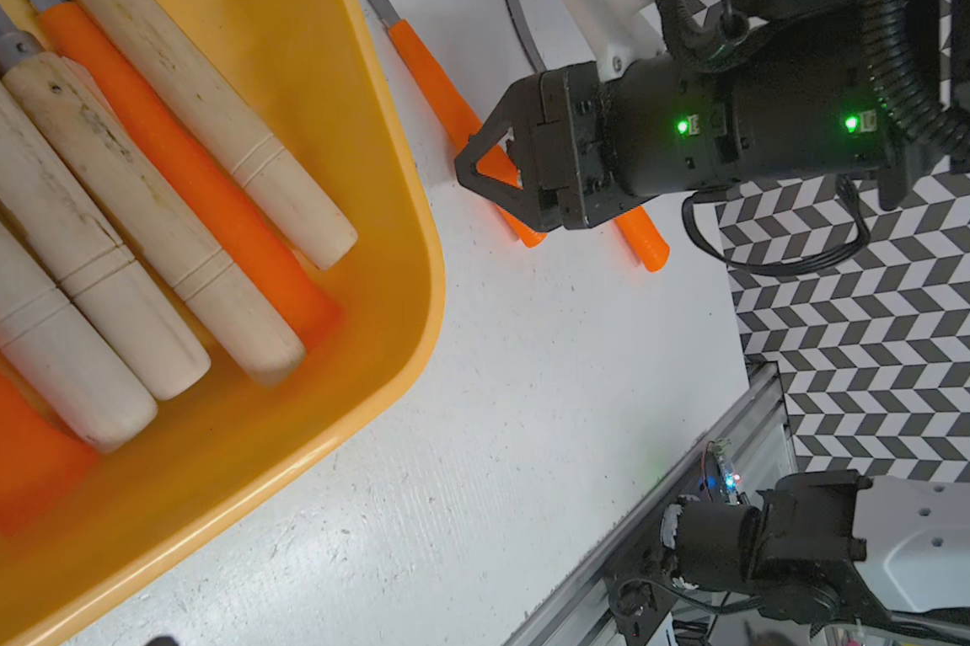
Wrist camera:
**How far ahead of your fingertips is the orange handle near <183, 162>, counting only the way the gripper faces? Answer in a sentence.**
Along the gripper's pointing direction, the orange handle near <183, 162> lies ahead of the fingertips by 5.9 inches.

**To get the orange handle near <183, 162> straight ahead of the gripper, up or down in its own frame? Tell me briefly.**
You'd move up.

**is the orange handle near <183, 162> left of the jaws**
Yes.

